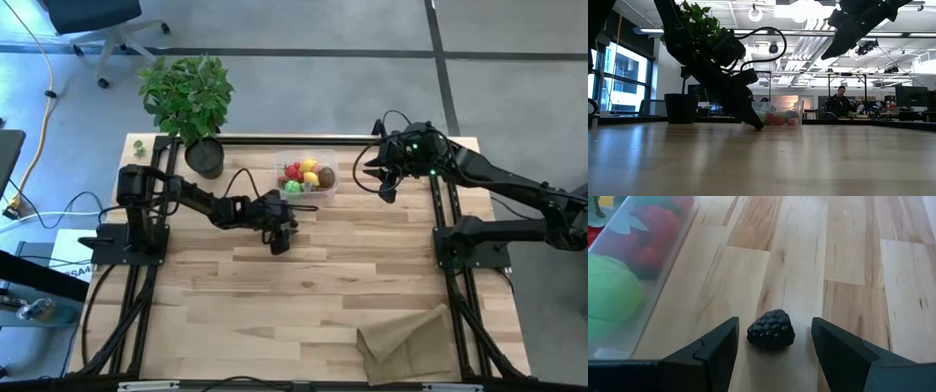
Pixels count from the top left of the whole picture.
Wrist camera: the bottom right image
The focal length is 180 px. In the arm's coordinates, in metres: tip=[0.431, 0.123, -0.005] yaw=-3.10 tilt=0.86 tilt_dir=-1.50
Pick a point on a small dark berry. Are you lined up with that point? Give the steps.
Small dark berry: at (771, 329)
Spot straight below the gripper: (779, 326)
Error right in the image ≈ -0.005 m
Error up in the image ≈ -0.005 m
Image right, in the arm's axes = (cos(yaw), sin(yaw)) = (cos(-3.10), sin(-3.10)) = (-0.999, -0.042)
Image up, in the arm's axes = (-sin(yaw), cos(yaw)) = (0.042, -0.999)
Move = error right × image right + error up × image up = -0.005 × (-0.999, -0.042) + (-0.005) × (0.042, -0.999) = (0.005, 0.005) m
Target = tip + move = (0.431, 0.123) + (0.005, 0.005) = (0.436, 0.128) m
Length of the move = √(0.005² + 0.005²) = 0.007 m
Lined up (within 0.02 m)? 0.007 < 0.02, so yes
